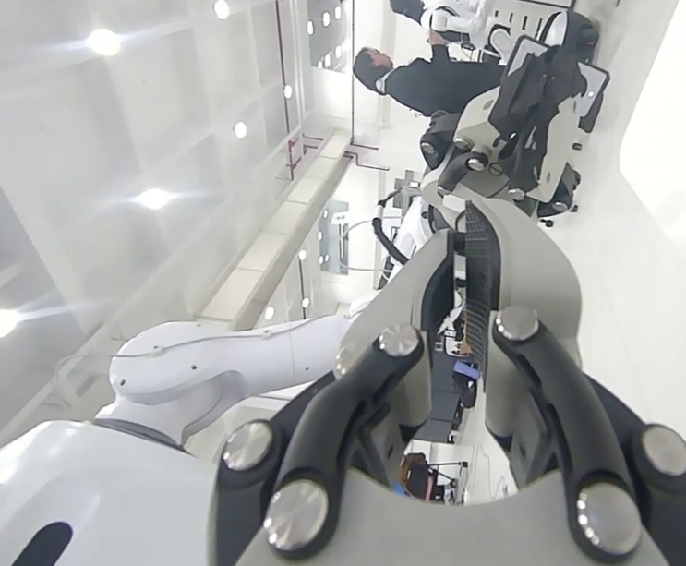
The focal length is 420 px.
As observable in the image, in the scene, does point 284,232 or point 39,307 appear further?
point 284,232

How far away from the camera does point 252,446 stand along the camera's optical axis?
3.18 inches

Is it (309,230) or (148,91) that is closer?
(148,91)

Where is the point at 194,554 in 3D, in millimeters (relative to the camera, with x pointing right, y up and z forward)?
(-104, -208, 407)

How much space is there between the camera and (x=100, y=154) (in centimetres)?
468.6

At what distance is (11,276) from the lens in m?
4.45

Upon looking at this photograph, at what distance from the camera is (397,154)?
21.836 feet

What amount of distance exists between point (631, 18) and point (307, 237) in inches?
214.51

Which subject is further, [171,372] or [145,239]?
[145,239]

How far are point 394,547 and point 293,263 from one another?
6687 millimetres

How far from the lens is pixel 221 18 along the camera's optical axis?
17.467ft

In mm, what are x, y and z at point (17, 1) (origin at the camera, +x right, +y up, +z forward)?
(-2477, 2280, 3819)

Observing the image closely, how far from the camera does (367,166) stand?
6799mm

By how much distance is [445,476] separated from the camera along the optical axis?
5.16 meters

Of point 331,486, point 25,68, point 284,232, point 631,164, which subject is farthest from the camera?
point 284,232

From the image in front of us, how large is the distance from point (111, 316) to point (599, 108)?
513.7 centimetres

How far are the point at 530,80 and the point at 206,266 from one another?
6221 mm

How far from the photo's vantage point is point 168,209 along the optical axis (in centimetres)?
545.3

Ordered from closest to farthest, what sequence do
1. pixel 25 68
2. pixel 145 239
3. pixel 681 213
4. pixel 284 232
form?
pixel 681 213 < pixel 25 68 < pixel 145 239 < pixel 284 232

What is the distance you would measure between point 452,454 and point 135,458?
5.38 m

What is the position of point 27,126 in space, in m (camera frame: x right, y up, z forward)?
(-2.508, 1.376, 4.160)

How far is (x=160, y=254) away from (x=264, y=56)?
317.1 centimetres

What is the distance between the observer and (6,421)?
475.1cm
